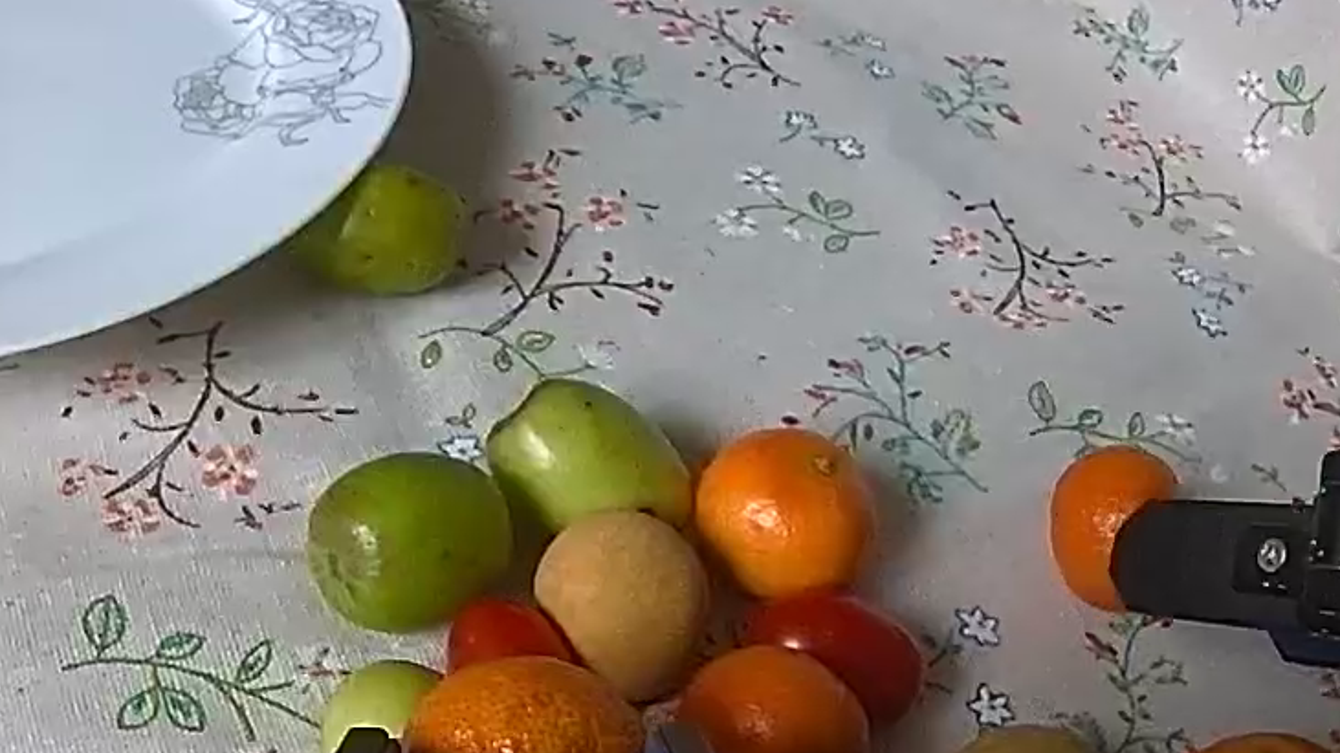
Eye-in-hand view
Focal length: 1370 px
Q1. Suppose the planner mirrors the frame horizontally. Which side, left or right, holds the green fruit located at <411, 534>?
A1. Right.

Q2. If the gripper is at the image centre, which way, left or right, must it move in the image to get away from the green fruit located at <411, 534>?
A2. Right.

